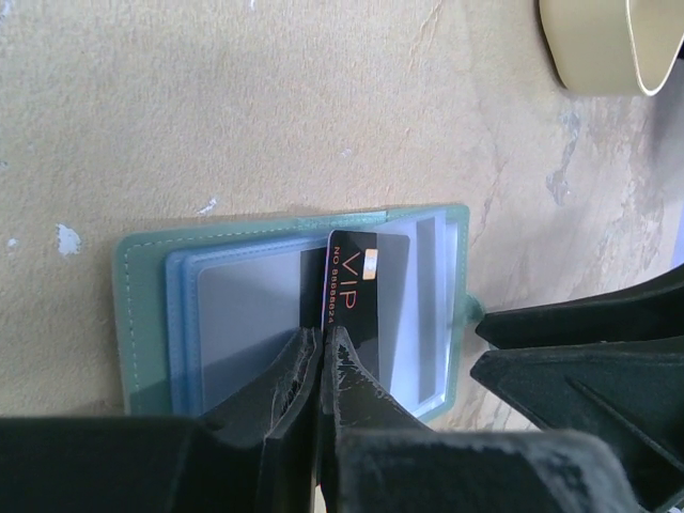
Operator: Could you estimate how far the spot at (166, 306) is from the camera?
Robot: 0.124 meters.
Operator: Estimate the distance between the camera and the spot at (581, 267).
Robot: 0.341 meters.
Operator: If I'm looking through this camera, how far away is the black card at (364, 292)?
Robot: 0.168 meters.
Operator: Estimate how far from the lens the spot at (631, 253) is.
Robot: 0.421 meters.
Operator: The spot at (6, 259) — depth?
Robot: 0.102 meters.
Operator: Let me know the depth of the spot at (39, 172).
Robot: 0.103 meters.
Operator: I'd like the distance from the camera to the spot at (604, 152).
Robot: 0.326 meters.
